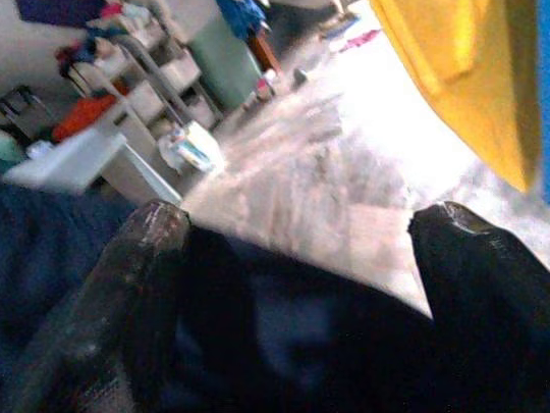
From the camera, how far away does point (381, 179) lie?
4.495 feet

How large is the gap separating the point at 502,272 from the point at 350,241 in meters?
1.194

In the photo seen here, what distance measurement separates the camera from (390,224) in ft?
3.935

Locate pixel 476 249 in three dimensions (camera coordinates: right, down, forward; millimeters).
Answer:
(36, 8, 72)

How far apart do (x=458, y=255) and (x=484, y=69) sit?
73.8 cm

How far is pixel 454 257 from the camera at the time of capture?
0.078m

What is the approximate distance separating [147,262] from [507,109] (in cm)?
83.1

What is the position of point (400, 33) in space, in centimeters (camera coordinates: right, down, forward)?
(19.5, -26.8, 63.7)

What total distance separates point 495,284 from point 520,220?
42.31 inches

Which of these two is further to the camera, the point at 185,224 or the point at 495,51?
the point at 495,51

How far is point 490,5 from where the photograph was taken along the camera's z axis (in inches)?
26.10

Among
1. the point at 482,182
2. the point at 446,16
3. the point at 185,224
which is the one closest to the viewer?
the point at 185,224

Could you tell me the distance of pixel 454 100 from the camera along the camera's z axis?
0.713 metres

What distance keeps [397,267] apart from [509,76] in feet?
1.746

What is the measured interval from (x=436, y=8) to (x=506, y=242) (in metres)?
0.695

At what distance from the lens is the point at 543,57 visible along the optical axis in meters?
0.602

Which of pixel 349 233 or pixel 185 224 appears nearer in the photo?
pixel 185 224

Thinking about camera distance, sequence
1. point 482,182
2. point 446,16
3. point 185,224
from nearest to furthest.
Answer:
point 185,224
point 446,16
point 482,182

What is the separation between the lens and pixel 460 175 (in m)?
1.193

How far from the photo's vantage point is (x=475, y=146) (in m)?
0.789

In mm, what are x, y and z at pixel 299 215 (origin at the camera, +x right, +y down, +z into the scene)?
(89, 34, 1473)

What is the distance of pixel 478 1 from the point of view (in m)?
0.654
